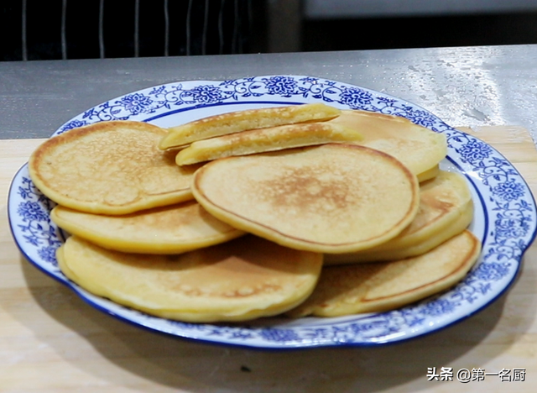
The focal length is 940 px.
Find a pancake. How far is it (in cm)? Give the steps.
Position in the image: (197, 279)
Edge pixels: (61, 269), (315, 281)
Span in pixels = sqrt((315 - 61)^2 + (281 - 269)^2) = 254 px
Actual span ≈ 13.3 cm
Depth = focal length * actual span / span in pixels = 940 * 13.3 / 254 = 49.2 cm
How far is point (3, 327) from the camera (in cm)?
51.5
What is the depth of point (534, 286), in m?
0.549
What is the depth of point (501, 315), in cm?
52.8
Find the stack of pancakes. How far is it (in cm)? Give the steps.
Position in the image: (260, 214)
Edge pixels: (52, 211), (471, 217)
Span in pixels = sqrt((471 - 52)^2 + (217 - 211)^2) = 419 px
Actual span ≈ 23.3 cm
Depth = focal length * actual span / span in pixels = 940 * 23.3 / 419 = 52.3 cm
